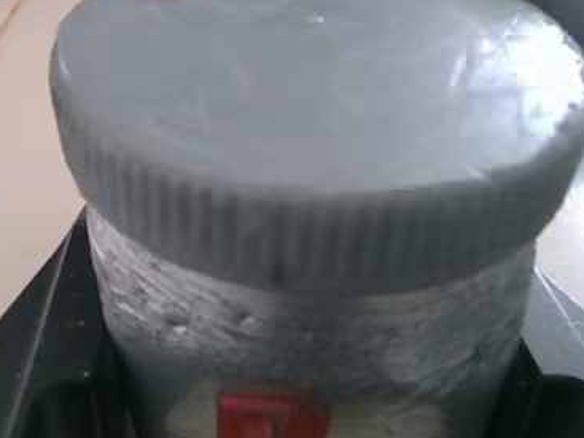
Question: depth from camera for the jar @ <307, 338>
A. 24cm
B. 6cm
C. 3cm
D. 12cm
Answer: B

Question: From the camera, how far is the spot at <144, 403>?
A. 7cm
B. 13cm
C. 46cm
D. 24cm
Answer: A

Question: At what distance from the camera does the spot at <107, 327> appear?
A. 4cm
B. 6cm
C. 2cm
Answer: B

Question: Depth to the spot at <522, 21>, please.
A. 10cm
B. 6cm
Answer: B

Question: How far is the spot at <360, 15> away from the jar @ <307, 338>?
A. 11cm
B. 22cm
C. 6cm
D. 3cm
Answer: D

